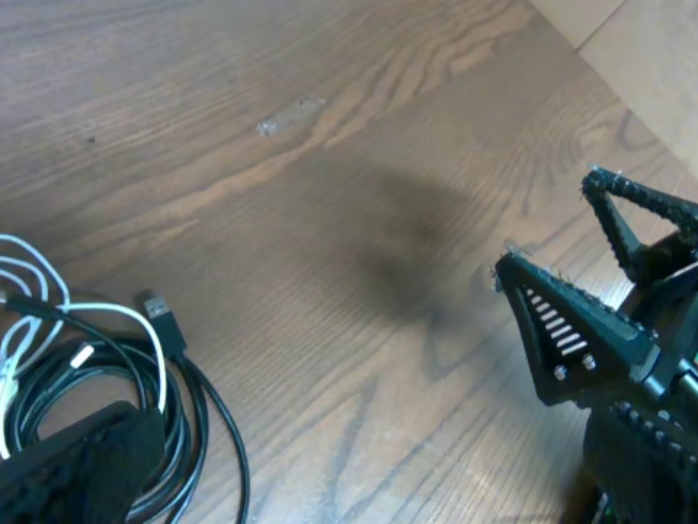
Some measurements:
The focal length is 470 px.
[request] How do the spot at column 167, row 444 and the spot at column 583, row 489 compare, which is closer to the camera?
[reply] Of the spot at column 167, row 444 and the spot at column 583, row 489, the camera is closer to the spot at column 167, row 444.
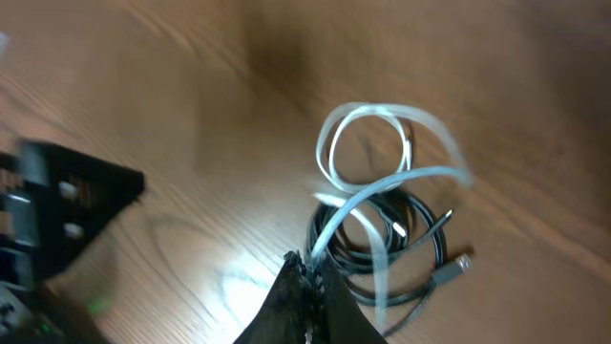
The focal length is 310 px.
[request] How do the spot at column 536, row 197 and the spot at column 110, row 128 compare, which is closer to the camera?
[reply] Of the spot at column 536, row 197 and the spot at column 110, row 128, the camera is closer to the spot at column 536, row 197.
